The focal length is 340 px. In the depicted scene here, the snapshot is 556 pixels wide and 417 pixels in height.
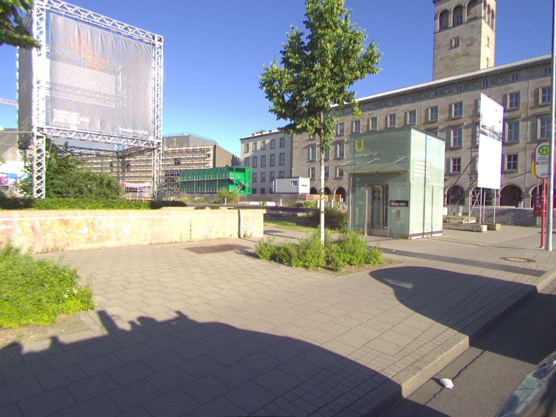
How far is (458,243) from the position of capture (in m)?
12.4

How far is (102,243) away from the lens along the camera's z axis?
8.40 meters

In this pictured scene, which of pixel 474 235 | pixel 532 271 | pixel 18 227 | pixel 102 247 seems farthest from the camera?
pixel 474 235

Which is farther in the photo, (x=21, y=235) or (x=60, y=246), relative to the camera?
(x=60, y=246)

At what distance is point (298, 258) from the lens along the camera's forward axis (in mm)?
7289

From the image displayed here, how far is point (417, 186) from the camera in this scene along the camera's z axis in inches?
541

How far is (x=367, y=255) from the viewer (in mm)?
7986

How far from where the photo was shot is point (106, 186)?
15270 mm

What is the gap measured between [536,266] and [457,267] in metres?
1.99

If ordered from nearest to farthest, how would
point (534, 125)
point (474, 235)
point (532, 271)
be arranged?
point (532, 271), point (474, 235), point (534, 125)

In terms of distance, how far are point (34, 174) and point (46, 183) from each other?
1.74 ft

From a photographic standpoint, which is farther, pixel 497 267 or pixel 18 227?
pixel 497 267

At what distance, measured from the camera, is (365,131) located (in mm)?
14857

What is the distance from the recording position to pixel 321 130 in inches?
332

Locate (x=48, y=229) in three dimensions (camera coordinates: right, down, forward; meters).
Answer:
(-5.20, 0.45, 7.57)

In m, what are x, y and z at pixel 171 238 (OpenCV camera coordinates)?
(-3.06, 0.83, 9.74)

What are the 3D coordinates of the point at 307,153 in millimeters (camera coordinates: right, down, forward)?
(6320, -11630, 75757)

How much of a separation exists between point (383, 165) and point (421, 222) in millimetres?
2615

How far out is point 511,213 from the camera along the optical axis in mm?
25579

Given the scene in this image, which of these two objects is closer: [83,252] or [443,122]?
[83,252]

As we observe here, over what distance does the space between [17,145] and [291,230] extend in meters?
13.8

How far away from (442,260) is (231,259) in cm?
508

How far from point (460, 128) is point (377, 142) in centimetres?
4727
